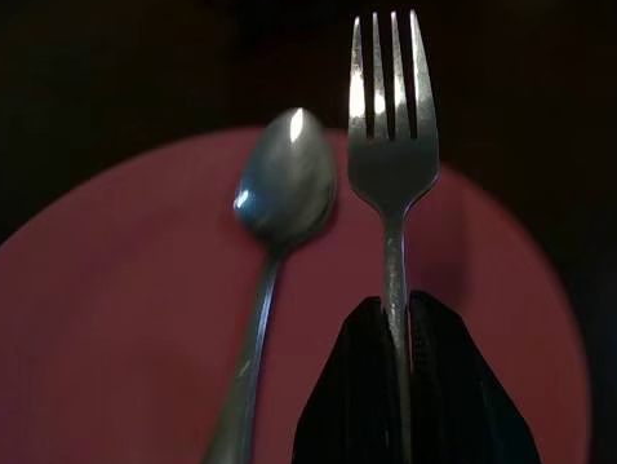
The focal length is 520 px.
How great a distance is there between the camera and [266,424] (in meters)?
0.15

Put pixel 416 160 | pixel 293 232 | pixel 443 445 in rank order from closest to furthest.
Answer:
1. pixel 443 445
2. pixel 416 160
3. pixel 293 232

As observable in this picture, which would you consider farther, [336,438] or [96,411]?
[96,411]

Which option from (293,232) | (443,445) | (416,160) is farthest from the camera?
(293,232)

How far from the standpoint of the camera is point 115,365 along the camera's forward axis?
17.2 cm

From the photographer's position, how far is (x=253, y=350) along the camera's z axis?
15.9 cm

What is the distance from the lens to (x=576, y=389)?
137 millimetres

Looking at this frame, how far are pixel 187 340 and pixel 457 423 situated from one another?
0.12 m

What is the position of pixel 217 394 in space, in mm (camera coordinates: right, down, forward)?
(-27, 49, 158)

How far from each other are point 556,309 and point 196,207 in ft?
0.45

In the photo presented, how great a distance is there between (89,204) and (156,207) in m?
0.03

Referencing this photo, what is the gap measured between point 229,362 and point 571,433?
0.328 feet

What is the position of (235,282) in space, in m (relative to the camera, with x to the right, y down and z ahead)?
(-0.025, 0.018, 0.186)

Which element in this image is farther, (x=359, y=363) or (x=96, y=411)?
(x=96, y=411)

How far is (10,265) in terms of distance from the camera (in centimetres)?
19.5

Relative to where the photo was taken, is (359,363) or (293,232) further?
(293,232)

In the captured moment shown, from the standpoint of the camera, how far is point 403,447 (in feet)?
0.24

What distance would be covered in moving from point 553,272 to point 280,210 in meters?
0.10

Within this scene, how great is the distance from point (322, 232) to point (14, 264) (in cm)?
11.3

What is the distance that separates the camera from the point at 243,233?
7.83 inches

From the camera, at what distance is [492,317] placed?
0.15 meters

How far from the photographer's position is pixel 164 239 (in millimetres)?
204

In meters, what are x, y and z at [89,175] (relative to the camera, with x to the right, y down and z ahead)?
(-0.101, -0.026, 0.249)
